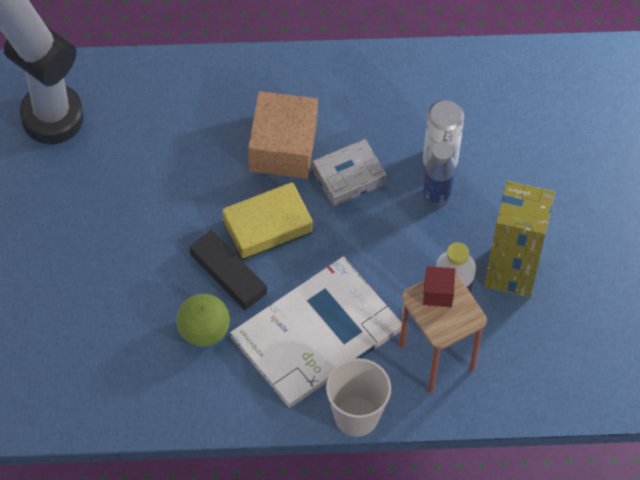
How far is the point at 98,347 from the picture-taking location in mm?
2966

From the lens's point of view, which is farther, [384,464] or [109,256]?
[384,464]

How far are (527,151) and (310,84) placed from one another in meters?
0.35

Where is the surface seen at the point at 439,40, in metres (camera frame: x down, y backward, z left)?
(-0.313, -3.230, -0.188)

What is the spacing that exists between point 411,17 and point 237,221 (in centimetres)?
112.5

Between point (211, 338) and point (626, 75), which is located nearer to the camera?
point (211, 338)

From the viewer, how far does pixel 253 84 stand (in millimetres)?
3186

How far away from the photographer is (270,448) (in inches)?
114.09

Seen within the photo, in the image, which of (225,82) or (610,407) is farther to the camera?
(225,82)

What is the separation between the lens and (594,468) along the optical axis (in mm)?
3580

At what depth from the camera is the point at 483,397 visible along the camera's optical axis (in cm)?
293.7

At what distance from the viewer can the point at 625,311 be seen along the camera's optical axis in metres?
3.01

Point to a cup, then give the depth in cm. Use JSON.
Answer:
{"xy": [358, 395], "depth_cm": 292.6}

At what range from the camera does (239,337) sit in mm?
2960

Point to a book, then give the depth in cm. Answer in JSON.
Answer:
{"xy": [316, 331], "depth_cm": 296.6}

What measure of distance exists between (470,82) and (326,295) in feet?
1.45

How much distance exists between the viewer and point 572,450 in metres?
3.60

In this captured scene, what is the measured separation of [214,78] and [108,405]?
1.874 feet

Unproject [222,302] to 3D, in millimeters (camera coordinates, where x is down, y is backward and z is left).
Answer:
(90, -2949, 140)
